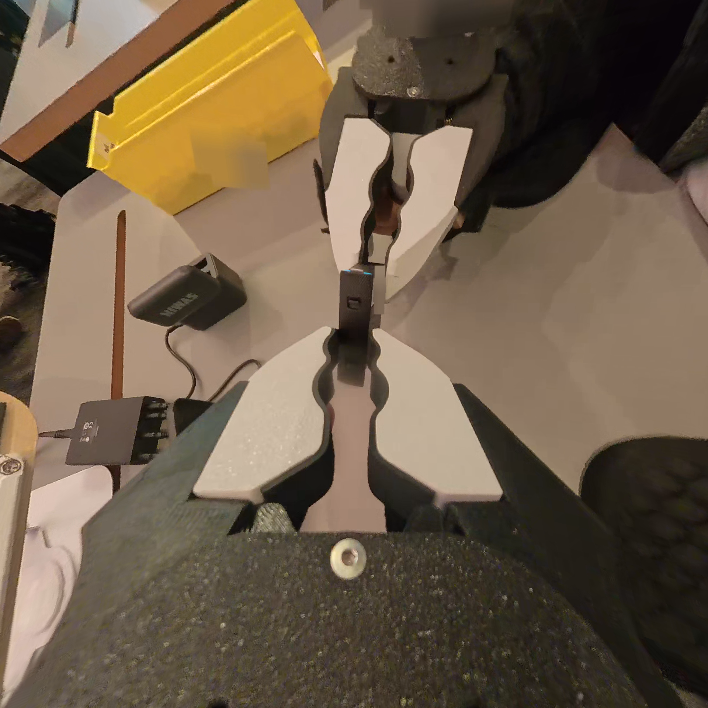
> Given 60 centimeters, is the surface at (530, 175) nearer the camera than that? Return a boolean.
True
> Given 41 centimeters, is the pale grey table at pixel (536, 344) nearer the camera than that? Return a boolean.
True
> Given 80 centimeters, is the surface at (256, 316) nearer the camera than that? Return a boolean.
True
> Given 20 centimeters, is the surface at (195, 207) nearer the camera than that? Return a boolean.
False
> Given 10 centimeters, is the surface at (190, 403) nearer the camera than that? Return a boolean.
False
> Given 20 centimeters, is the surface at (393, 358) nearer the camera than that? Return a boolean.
True
